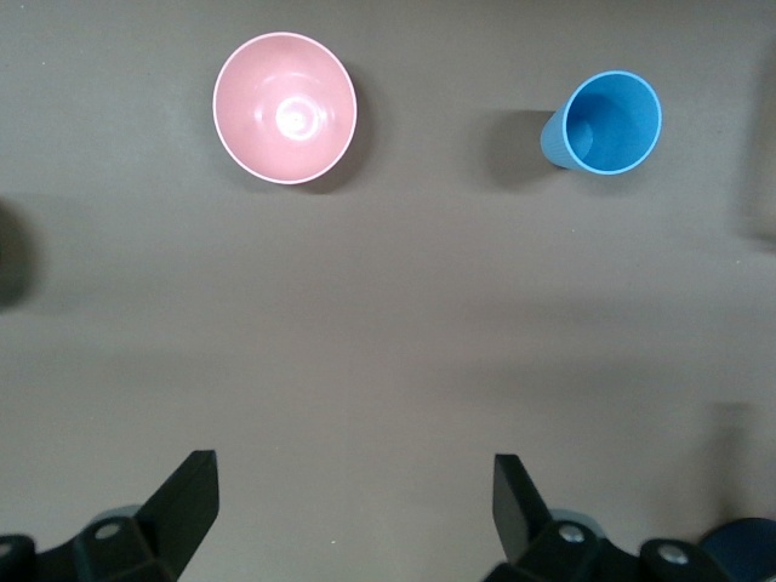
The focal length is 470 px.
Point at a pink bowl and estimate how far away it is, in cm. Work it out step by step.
Position in the image: (284, 96)
Edge pixels: (284, 33), (284, 183)
Span in pixels = 183 - 33 = 150 px
True span ≈ 13.6 cm
Distance = focal length * true span / span in pixels = 470 * 13.6 / 150 = 42.6 cm
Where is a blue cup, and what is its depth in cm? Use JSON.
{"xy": [604, 132], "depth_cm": 46.6}
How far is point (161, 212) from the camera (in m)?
0.511
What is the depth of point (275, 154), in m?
0.480
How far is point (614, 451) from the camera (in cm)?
55.7
